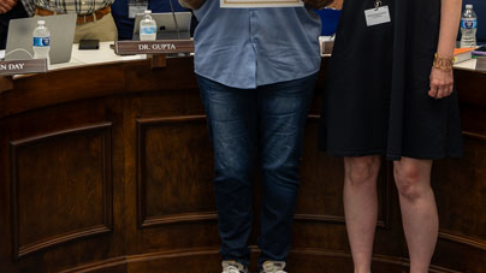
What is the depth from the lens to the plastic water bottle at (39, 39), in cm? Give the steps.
Edges: (41, 18), (40, 59)
Physical size parallel to the image plane ≈ 13.1 cm
Apparent size = √((41 − 40)² + (59 − 18)²) = 41 px
Focal length ≈ 880 px
Depth = focal length × physical size / apparent size = 880 × 13.1 / 41 = 281.2 cm
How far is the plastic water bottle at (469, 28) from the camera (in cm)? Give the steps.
Edges: (468, 3), (467, 47)
Physical size parallel to the image plane ≈ 16.2 cm
Apparent size = √((468 − 467)² + (47 − 3)²) = 44 px
Depth = focal length × physical size / apparent size = 880 × 16.2 / 44 = 324.0 cm
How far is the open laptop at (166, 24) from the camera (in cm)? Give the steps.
Edges: (135, 25), (190, 24)
Physical size parallel to the image plane ≈ 20.2 cm
Apparent size = √((190 − 135)² + (25 − 24)²) = 55 px
Depth = focal length × physical size / apparent size = 880 × 20.2 / 55 = 323.2 cm
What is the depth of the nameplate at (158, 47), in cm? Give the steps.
Edges: (113, 48), (194, 47)
Physical size parallel to the image plane ≈ 27.8 cm
Apparent size = √((194 − 113)² + (48 − 47)²) = 81 px
Depth = focal length × physical size / apparent size = 880 × 27.8 / 81 = 302.0 cm
